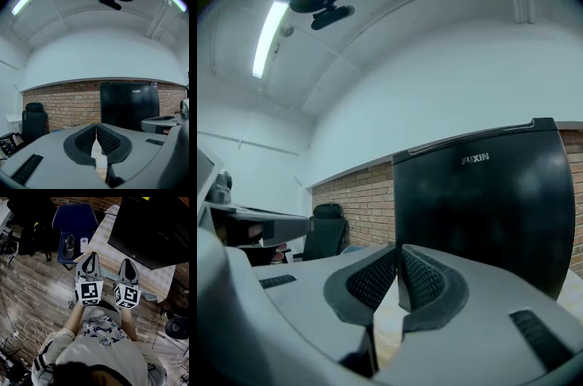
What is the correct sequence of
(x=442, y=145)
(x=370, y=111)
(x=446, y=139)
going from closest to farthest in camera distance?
(x=442, y=145) < (x=446, y=139) < (x=370, y=111)

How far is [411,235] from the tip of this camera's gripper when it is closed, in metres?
0.180

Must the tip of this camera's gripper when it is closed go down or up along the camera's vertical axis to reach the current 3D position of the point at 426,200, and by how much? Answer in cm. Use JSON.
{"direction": "up", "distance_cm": 3.3}

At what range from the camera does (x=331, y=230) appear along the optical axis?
45.50 inches

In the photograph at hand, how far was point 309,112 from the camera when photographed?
208.2cm

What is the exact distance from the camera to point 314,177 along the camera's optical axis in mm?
1732

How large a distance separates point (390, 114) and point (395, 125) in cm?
14.9

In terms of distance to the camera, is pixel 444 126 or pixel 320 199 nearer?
pixel 444 126

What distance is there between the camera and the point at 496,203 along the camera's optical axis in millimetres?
159

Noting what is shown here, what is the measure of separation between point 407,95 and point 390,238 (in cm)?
114.8

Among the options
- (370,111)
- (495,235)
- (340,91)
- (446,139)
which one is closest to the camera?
(495,235)

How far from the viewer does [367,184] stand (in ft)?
3.620

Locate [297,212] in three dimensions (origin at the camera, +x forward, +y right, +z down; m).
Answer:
(1.992, -1.880, 0.415)

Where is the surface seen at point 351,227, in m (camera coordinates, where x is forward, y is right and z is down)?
(1.208, -0.419, 0.385)

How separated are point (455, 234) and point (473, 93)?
0.796 m

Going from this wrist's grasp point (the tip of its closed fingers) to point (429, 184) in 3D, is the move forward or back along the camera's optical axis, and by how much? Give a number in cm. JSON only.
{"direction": "forward", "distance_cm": 13.8}

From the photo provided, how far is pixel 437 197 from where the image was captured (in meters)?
0.234

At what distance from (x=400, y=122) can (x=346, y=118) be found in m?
0.943

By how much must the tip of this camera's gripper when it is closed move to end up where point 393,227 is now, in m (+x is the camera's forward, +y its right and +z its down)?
(0.762, 0.029, 0.224)

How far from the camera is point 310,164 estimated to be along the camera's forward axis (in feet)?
6.447

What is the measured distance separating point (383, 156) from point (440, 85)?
66.3 centimetres

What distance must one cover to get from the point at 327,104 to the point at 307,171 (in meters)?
1.514

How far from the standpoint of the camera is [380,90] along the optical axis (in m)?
0.918

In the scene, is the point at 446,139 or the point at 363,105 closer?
the point at 446,139

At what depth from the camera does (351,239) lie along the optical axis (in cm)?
119.8

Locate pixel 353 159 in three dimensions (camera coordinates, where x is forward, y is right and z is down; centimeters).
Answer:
(104.0, -34.2, -31.6)

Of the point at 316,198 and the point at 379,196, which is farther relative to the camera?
the point at 316,198
